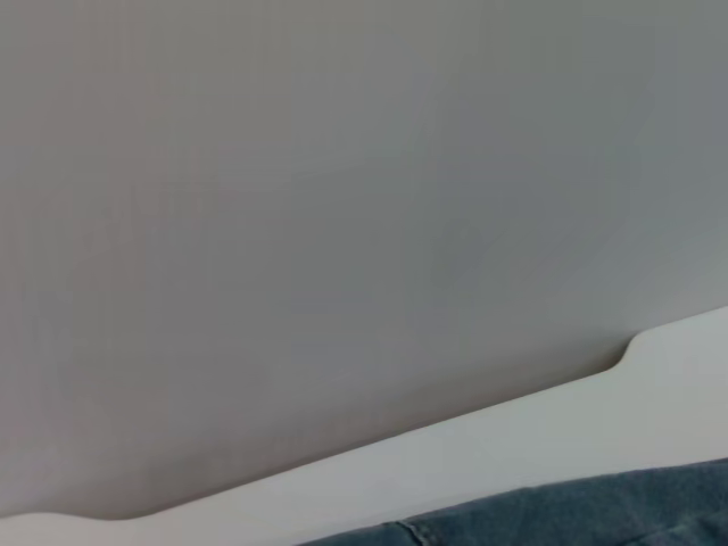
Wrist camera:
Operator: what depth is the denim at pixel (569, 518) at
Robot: The range from the camera to the denim at pixel (569, 518) is 33.0cm.
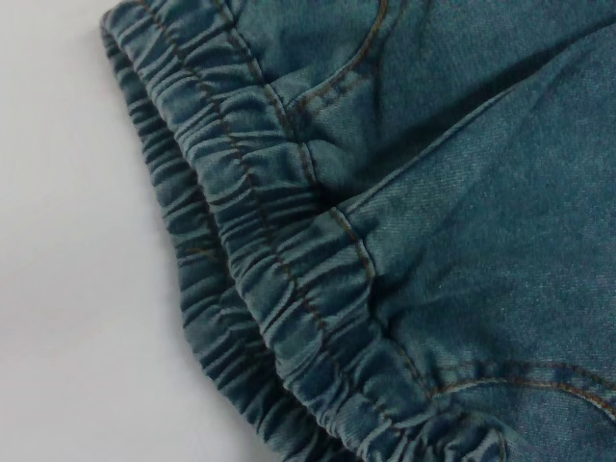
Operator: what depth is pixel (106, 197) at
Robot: The range from the camera to pixel (106, 197) is 23.3cm.
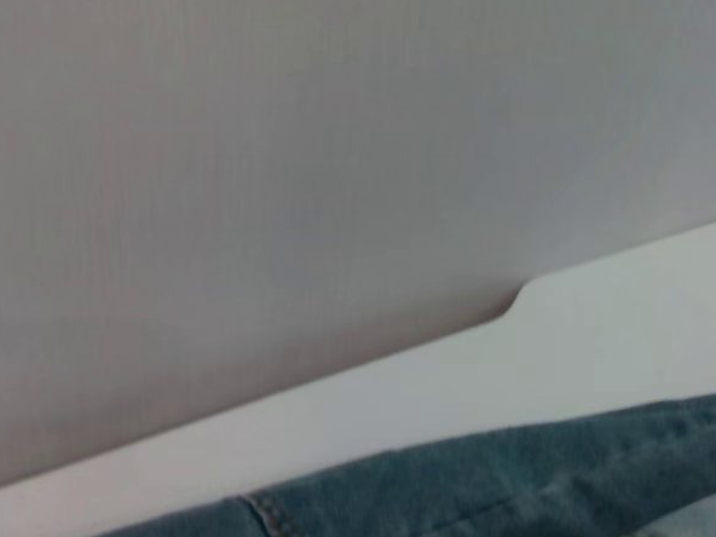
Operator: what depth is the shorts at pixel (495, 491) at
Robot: The range from the camera to the shorts at pixel (495, 491) is 32.7cm.
